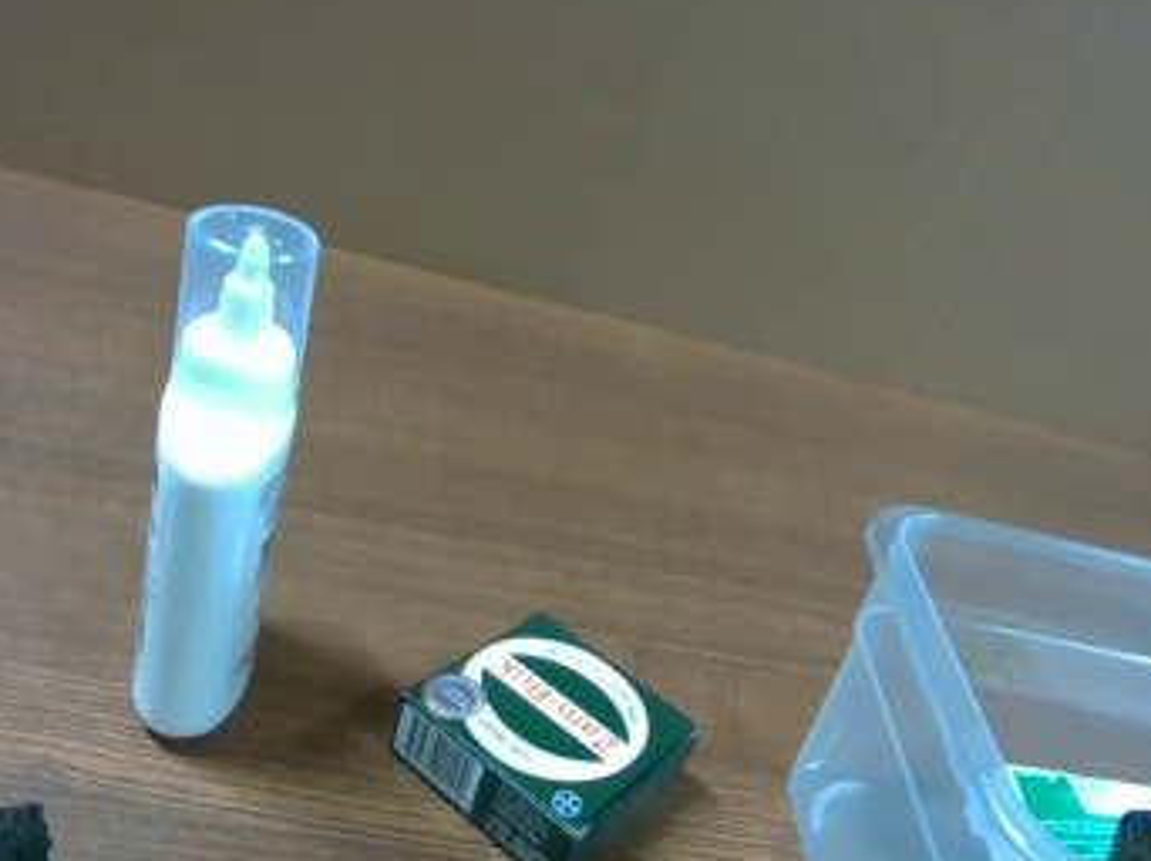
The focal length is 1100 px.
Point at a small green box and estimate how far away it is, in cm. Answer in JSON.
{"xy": [540, 741], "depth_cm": 29.7}
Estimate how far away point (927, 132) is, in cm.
56.9
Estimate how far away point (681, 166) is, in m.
0.575
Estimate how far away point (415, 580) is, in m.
0.380
